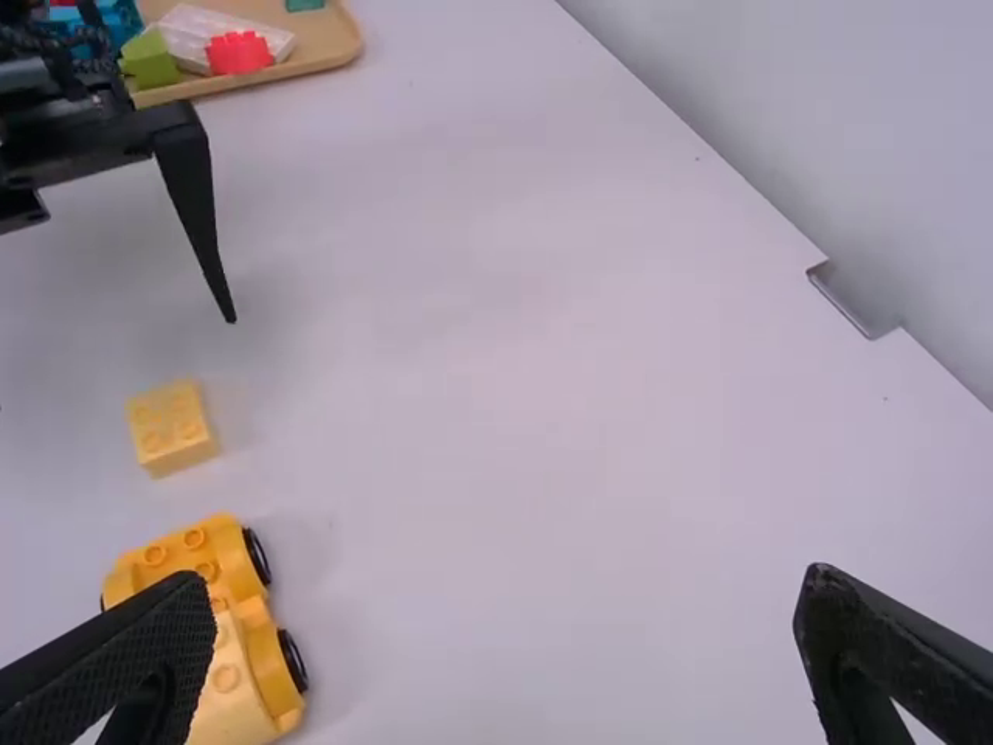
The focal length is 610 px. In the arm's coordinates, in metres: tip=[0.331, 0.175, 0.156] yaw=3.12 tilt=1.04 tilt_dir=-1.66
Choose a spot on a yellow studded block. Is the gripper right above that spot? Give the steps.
Yellow studded block: at (171, 430)
Going straight down, the gripper lands at: (450, 714)
Gap right in the image ≈ -0.139 m
Gap up in the image ≈ 0.115 m
Image right, in the arm's axes = (cos(yaw), sin(yaw)) = (cos(3.12), sin(3.12)) = (-1.000, 0.022)
Image up, in the arm's axes = (-sin(yaw), cos(yaw)) = (-0.022, -1.000)
Move = gap right × image right + gap up × image up = -0.139 × (-1.000, 0.022) + 0.115 × (-0.022, -1.000) = (0.136, -0.118) m
New position = tip + move = (0.331, 0.175) + (0.136, -0.118) = (0.467, 0.057) m
Distance to move = √(0.136² + (-0.118)²) = 0.180 m
Lined up (within 0.02 m)? 0.180 ≥ 0.02, so no
